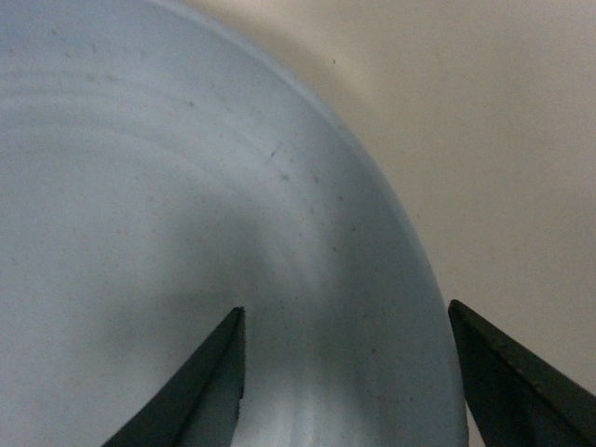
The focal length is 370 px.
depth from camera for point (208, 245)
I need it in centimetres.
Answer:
It's 10.7 centimetres away.
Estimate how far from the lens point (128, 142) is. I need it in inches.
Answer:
Approximately 4.3 inches.
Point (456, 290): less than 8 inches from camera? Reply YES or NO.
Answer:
YES
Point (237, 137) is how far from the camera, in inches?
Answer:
I'd say 4.0 inches.
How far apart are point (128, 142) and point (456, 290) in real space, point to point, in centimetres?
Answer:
That's roughly 10.7 centimetres.
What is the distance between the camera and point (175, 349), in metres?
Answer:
It's about 0.105 metres away.
